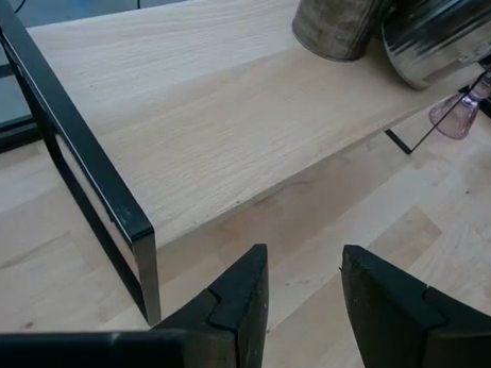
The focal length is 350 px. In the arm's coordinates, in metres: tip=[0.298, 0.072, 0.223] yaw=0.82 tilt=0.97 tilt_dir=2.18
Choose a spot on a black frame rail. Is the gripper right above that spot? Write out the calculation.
Black frame rail: pixel (58, 118)
Going straight down, the gripper lands at: (203, 359)
Error right in the picture ≈ -0.107 m
Error up in the picture ≈ 0.084 m
Picture right, in the arm's axes = (cos(yaw), sin(yaw)) = (cos(0.82), sin(0.82)) = (0.682, 0.731)
Picture up, in the arm's axes = (-sin(yaw), cos(yaw)) = (-0.731, 0.682)
Move = error right * picture right + error up * picture up = -0.107 * (0.682, 0.731) + 0.084 * (-0.731, 0.682) = (-0.134, -0.021) m
Goal = tip + move = (0.298, 0.072) + (-0.134, -0.021) = (0.164, 0.051) m
Length of the move = sqrt((-0.134)^2 + (-0.021)^2) = 0.136 m
Lined up (within 0.02 m)? 0.136 >= 0.02, so no
